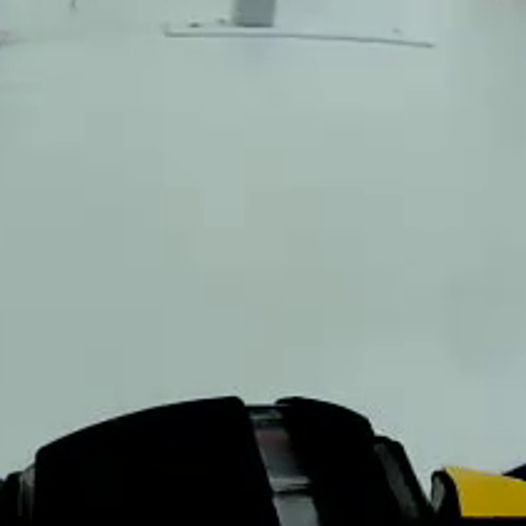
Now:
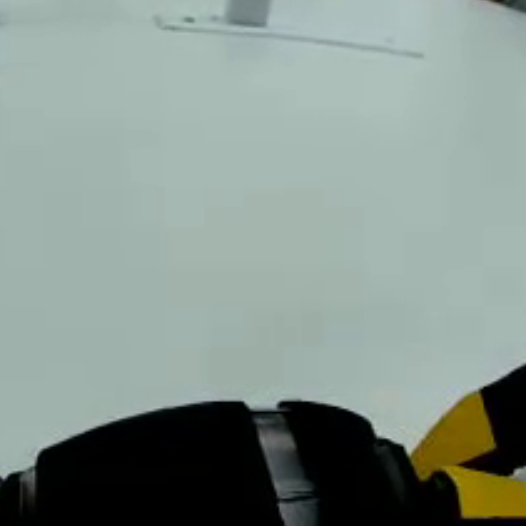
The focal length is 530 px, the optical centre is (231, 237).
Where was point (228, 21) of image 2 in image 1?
[234, 23]
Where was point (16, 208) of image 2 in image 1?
[27, 218]
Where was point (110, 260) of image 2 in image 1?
[121, 265]
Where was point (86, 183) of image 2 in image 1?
[96, 190]
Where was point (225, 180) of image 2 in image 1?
[236, 180]
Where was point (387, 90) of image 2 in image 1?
[400, 81]
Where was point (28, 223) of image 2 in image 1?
[39, 232]
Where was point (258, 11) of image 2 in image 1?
[263, 12]
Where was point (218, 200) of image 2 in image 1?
[229, 200]
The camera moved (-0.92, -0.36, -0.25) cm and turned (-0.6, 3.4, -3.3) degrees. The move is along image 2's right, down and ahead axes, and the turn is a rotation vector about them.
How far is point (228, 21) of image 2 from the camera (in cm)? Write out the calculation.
Same point in image 1: (234, 23)
Lens distortion: too large to triangulate
Depth by eye ≈ 51.1 cm
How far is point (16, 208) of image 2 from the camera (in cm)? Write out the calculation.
Same point in image 1: (27, 218)
Lens distortion: too large to triangulate
Depth by eye ≈ 24.0 cm
